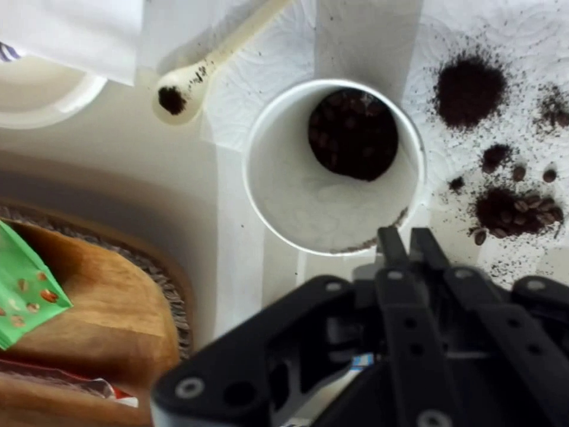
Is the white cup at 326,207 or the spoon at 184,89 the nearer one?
white cup
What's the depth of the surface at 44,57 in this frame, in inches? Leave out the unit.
12.0
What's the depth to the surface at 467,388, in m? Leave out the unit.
0.084
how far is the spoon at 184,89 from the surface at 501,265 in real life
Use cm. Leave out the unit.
27.1
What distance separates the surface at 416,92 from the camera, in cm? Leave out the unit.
28.9
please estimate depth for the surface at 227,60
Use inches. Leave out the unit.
12.0
